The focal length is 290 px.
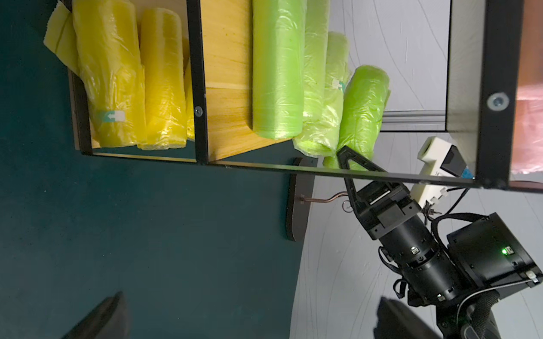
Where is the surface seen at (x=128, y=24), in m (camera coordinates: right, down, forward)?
(-0.133, -0.126, 0.253)

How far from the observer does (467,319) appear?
1.165ft

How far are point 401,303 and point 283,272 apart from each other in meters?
0.703

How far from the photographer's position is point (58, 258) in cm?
28.0

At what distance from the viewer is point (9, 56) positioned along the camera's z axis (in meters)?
0.228

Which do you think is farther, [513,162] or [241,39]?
[241,39]

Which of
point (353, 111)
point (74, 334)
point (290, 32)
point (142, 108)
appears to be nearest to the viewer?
point (74, 334)

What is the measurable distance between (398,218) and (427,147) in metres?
0.108

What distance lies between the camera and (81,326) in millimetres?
75

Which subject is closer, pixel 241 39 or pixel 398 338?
pixel 398 338

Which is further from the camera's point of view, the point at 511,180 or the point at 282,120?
the point at 282,120

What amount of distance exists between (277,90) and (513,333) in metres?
0.831

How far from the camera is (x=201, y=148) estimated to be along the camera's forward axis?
0.665 feet

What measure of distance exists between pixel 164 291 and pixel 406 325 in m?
0.391

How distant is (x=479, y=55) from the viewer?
13.0cm

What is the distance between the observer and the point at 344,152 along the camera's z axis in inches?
14.58

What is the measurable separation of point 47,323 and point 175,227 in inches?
6.78

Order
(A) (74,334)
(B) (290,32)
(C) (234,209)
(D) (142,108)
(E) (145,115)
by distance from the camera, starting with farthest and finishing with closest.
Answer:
(C) (234,209)
(E) (145,115)
(D) (142,108)
(B) (290,32)
(A) (74,334)

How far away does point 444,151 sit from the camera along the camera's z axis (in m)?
0.374

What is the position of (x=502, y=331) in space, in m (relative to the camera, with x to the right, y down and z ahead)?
(0.526, 0.345, 0.721)

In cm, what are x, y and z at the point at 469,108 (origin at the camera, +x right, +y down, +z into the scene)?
(10.1, -3.0, 15.4)

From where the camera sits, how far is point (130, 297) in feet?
1.176

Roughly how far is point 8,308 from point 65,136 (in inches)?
5.92
